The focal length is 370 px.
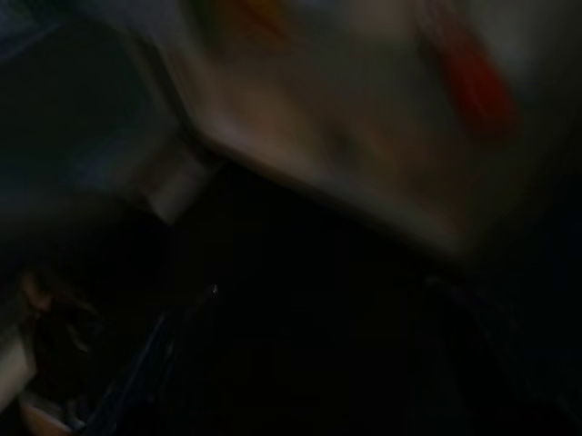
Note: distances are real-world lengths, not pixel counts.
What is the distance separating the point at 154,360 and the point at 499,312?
77 mm

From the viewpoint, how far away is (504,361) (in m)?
0.072

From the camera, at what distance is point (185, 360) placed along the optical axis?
0.268 ft

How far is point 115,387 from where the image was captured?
72 mm

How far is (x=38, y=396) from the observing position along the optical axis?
18.12 inches

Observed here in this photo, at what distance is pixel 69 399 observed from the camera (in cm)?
45.3

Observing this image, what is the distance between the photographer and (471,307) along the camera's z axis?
0.285ft

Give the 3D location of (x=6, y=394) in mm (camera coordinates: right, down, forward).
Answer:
(-363, 230, 466)

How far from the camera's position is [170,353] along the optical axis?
0.264ft

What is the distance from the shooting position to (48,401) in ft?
1.491

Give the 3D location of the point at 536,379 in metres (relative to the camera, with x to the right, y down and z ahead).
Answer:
(0.044, 0.030, 0.066)

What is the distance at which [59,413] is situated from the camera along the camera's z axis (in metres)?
0.444

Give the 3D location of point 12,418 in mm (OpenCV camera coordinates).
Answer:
(-348, 254, 455)
